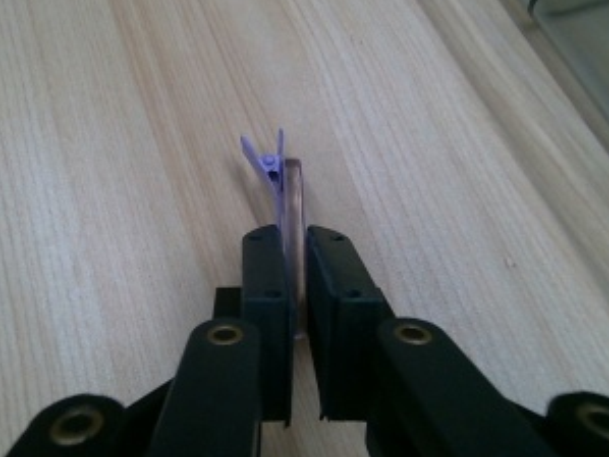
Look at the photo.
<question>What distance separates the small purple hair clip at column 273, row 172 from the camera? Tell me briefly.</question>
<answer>Estimated at 12 cm.</answer>
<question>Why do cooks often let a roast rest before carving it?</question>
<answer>Resting helps the meat keep more of its juices when it is cut.</answer>
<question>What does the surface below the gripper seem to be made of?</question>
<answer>Wood or wood-look laminate</answer>
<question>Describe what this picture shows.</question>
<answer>A black two-fingered gripper is holding a small purple clip and a thin, flat piece over a light wood-grain surface, with part of a greyish container in the top right corner.</answer>
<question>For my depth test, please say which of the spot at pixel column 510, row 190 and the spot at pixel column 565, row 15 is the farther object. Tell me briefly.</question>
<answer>The spot at pixel column 565, row 15, by depth.</answer>
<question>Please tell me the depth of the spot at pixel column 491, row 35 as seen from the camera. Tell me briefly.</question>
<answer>Somewhere near 15 cm.</answer>
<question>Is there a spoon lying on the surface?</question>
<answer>No, there is no spoon to be seen on the surface.</answer>
